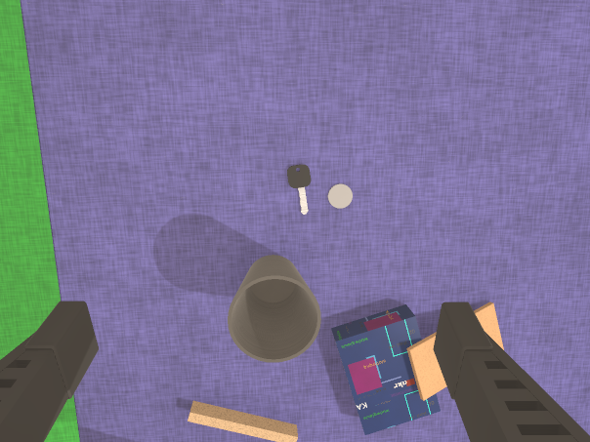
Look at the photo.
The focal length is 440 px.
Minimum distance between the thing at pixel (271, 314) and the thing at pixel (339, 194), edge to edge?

7 centimeters

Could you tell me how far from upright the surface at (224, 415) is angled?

1 degree

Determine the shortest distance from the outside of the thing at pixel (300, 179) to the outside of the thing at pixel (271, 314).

5 centimeters

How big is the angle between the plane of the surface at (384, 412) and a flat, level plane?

0 degrees

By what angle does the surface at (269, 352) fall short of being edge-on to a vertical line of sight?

7 degrees

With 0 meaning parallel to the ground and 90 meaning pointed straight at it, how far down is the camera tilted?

78 degrees

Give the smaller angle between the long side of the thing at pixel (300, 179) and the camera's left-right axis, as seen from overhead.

81 degrees

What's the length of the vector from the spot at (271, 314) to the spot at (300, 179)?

14 centimeters

